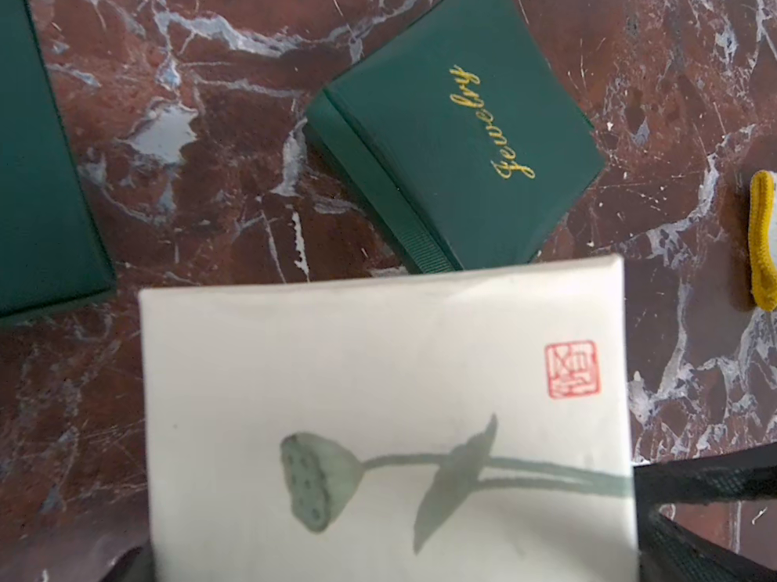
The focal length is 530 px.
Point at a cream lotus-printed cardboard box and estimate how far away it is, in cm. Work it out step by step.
Position in the image: (393, 509)
Edges: (152, 534), (633, 505)
Span in the image = √((633 - 152)² + (534 - 505)²) = 482 px
Physical span ≈ 8.2 cm
Distance = focal length × physical span / span in the image = 530 × 8.2 / 482 = 9.0 cm
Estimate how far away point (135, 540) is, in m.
0.147
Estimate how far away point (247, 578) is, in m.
0.090
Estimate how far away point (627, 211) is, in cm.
27.1
